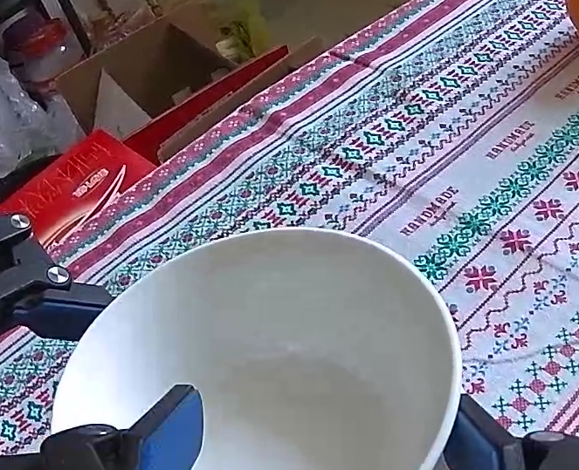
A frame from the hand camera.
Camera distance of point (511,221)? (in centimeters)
It's roughly 30.9 cm from the lens.
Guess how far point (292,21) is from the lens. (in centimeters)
166.8 cm from the camera.
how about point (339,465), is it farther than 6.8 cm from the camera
Yes
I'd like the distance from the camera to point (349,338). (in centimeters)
Roughly 17.1 cm.
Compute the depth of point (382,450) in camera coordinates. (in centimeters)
I'd estimate 15.3 cm.
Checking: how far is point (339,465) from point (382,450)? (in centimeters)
Best guess: 1.4 cm.
